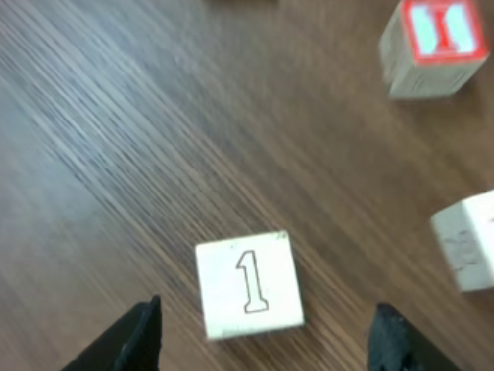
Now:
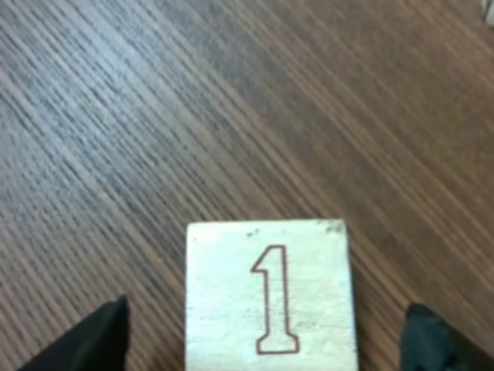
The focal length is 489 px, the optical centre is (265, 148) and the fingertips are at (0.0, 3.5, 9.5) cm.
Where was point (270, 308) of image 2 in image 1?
[250, 287]
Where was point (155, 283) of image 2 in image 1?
[172, 279]
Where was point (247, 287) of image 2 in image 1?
[234, 277]
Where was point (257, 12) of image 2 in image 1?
[233, 94]
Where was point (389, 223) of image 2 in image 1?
[324, 236]
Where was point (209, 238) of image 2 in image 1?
[208, 250]
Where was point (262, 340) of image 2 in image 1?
[247, 305]
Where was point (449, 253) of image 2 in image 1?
[365, 255]
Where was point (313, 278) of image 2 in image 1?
[272, 267]
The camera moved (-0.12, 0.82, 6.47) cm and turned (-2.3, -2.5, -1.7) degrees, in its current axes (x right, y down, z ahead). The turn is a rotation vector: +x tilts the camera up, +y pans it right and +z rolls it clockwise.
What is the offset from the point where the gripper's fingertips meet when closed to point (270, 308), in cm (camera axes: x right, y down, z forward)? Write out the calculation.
In image 1: (250, 287)
Lens distortion: small
With the camera's turn undone = (250, 287) rotated by (2.3, 2.5, 1.7) degrees = (268, 266)
Disparity in y = 266 - 308 = -42 px
Pixels from centre = 266 - 148 = 118 px
Depth = (focal length * move down - pixels from centre * move ahead) / disparity = (489 * 0.82 - 118 * 6.47) / (-42) = (400.98 - 763.46) / (-42) = -362.48 / (-42) = 8.6 cm
Right of the camera = (x - centre x) * depth / focal length = (270 - 265) * 8.6 / 489 = 0.1 cm
Down from the camera = (y - centre y) * depth / focal length = (308 - 148) * 8.6 / 489 = 2.8 cm
From the fingertips = (right, down, depth) - fingertips = (0.1, 2.8, 8.6) - (0.0, 3.5, 9.5) = (0.1, -0.7, -0.9) cm
Between the fingers? yes
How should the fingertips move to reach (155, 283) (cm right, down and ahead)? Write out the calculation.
In image 1: (172, 279)
Lens distortion: small
With the camera's turn undone = (172, 279) rotated by (2.3, 2.5, 1.7) degrees = (191, 255)
Disparity in x = 191 - 155 = 36 px
Pixels from centre = 191 - 265 = -74 px
Depth = (focal length * move right - pixels from centre * move ahead) / disparity = (489 * (-0.12) - (-74) * 6.47) / 36 = (-58.68 - (-478.78)) / 36 = 420.1 / 36 = 11.7 cm
Right of the camera = (x - centre x) * depth / focal length = (155 - 265) * 11.7 / 489 = -2.6 cm
Down from the camera = (y - centre y) * depth / focal length = (283 - 148) * 11.7 / 489 = 3.2 cm
From the fingertips = (right, down, depth) - fingertips = (-2.6, 3.2, 11.7) - (0.0, 3.5, 9.5) = (-2.6, -0.3, 2.2) cm
Between the fingers? no
